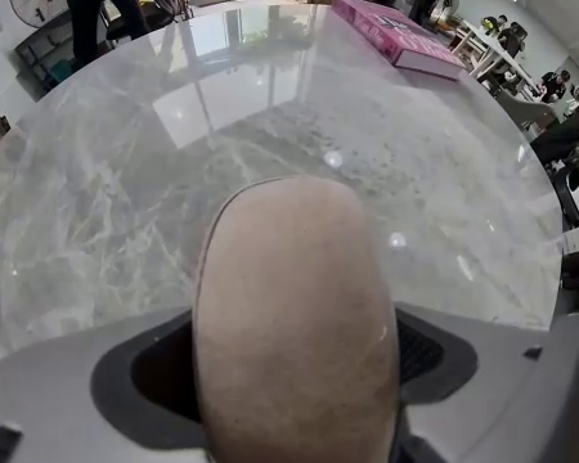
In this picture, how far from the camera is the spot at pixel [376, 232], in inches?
5.0 in

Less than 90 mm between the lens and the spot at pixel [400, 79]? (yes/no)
no

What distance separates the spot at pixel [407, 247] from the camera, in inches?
5.0 in

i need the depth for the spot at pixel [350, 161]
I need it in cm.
14.0 cm

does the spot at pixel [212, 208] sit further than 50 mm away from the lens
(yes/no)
yes

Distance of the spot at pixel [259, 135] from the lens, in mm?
137 mm

